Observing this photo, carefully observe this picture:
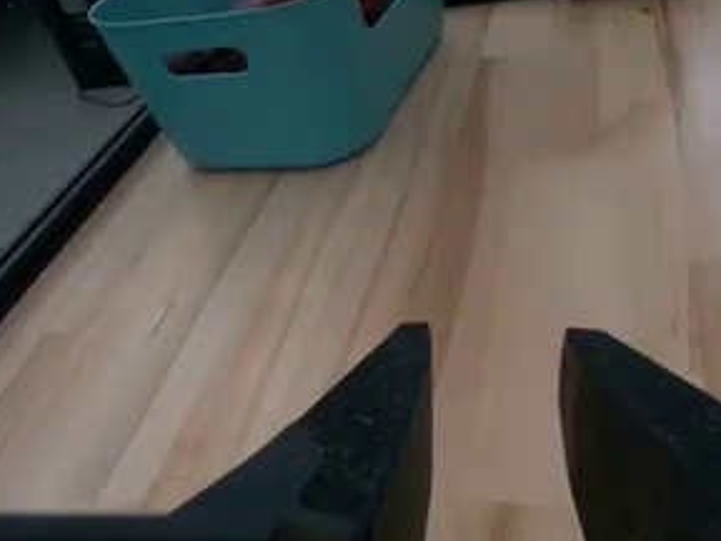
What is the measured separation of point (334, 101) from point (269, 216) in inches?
3.21

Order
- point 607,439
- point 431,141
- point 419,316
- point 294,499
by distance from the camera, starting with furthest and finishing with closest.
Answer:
point 431,141, point 419,316, point 607,439, point 294,499

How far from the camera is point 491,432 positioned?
33.2cm

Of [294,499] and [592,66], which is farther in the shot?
[592,66]

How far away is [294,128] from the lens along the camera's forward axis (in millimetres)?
511

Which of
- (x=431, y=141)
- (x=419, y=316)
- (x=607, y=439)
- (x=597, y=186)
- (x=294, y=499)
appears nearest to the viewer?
(x=294, y=499)

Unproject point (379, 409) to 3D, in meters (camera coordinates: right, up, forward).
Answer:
(0.002, -0.013, 0.079)

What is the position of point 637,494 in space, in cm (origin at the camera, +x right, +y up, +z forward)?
(2.7, -2.1, 7.7)

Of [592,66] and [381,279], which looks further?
[592,66]

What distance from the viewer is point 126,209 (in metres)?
0.553

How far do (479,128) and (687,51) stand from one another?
16.1 centimetres

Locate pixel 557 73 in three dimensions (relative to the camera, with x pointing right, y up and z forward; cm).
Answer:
(14.0, 14.0, 56.0)

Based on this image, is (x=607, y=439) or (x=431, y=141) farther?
(x=431, y=141)

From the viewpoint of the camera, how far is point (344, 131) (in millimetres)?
517

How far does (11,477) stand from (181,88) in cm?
24.7

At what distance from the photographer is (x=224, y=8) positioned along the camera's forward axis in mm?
641

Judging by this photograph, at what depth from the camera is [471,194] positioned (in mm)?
469

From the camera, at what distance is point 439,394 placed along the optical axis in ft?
1.167

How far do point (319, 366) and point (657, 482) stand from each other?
1.051ft

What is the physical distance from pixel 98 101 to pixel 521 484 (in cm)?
290.5

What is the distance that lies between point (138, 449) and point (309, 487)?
32.8cm

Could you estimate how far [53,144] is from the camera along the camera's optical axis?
2.766 metres

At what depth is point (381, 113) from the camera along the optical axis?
54.2 centimetres
